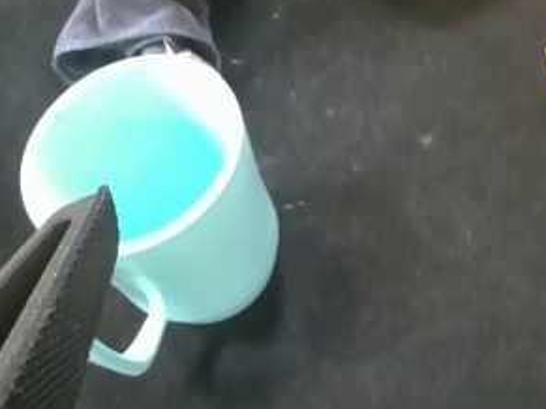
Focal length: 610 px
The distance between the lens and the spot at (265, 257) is 26 centimetres.
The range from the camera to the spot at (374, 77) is 32 centimetres.
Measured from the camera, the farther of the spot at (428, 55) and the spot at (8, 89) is the spot at (8, 89).
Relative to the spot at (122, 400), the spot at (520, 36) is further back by 4 centimetres.
